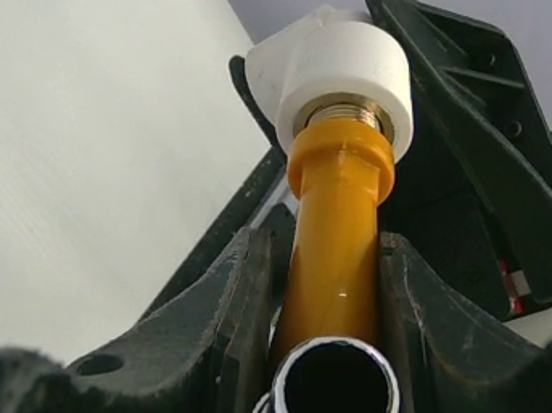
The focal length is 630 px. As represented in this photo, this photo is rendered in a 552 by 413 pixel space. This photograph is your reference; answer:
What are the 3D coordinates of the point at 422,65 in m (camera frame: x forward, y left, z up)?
(0.184, -0.044, 0.043)

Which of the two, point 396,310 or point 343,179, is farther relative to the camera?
point 343,179

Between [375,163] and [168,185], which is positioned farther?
[168,185]

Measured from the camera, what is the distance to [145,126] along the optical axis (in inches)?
24.08

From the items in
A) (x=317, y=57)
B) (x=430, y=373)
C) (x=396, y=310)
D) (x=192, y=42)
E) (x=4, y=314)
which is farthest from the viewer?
(x=192, y=42)

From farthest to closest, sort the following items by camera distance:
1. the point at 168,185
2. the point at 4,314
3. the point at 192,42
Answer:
the point at 192,42 > the point at 168,185 > the point at 4,314

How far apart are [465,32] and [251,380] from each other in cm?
16.5

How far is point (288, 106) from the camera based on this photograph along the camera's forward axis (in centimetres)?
16.7

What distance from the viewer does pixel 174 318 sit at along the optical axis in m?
0.09

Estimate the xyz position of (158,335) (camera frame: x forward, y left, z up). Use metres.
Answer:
(0.086, 0.015, -0.017)

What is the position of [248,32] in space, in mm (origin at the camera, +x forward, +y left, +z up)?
(859, 37, 239)

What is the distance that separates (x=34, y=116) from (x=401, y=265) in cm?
46.6

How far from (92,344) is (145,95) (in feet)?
0.80

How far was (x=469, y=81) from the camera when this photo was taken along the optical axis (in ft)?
0.67

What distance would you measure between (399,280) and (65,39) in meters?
0.52

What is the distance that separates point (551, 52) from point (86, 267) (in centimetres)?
57.1

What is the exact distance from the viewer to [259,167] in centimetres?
74.4

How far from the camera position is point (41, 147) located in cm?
51.4

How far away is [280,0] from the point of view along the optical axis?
2.673 ft

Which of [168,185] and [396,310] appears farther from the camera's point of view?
[168,185]

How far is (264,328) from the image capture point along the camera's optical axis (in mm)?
117

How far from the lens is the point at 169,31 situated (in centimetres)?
67.6

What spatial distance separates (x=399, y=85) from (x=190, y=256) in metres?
0.47
